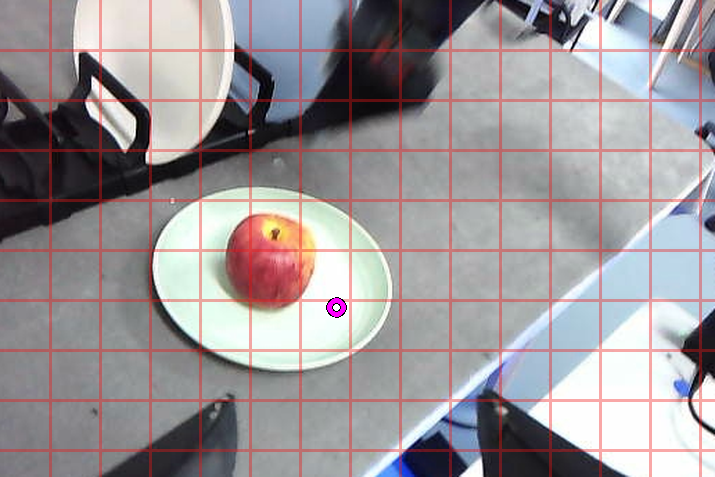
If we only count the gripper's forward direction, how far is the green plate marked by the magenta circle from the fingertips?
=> 397 millimetres.
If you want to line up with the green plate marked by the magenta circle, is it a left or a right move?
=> Left.
